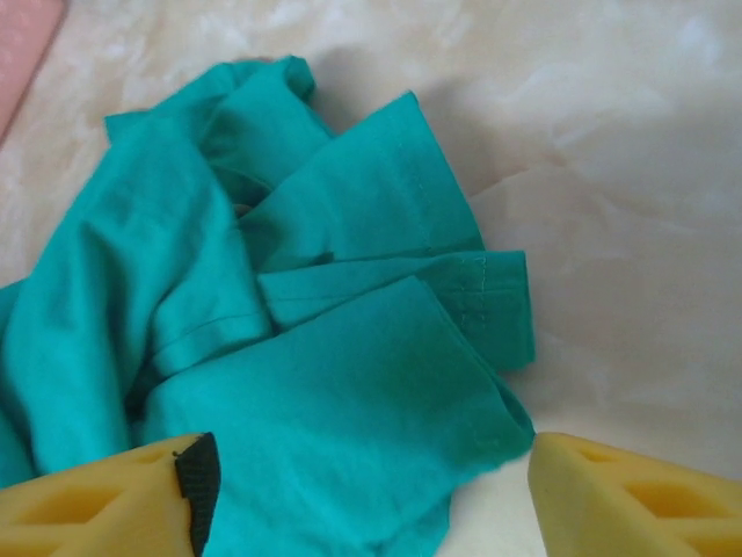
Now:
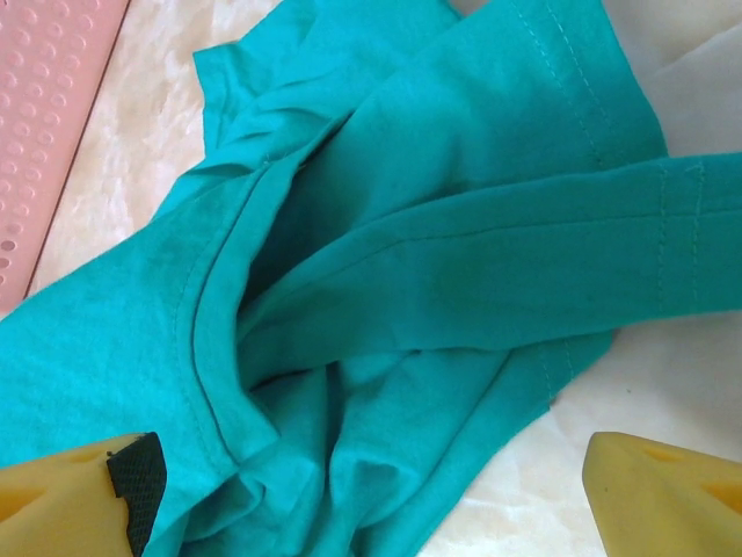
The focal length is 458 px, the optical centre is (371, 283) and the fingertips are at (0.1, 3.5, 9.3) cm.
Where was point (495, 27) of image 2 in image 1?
[357, 143]
